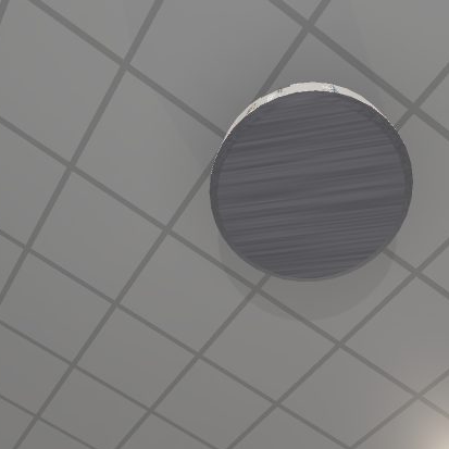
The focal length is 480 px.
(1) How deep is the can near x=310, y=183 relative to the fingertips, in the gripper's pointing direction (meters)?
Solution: 0.13m from the fingertips.
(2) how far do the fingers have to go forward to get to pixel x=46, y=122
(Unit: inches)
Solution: 7in.
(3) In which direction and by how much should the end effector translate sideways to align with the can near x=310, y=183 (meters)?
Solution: From here, 0.04m to the right.
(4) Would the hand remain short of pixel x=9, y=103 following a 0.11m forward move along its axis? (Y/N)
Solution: Y.
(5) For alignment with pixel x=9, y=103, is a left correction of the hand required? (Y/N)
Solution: Y.
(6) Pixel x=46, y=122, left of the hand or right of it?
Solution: Pretty sure it's left.
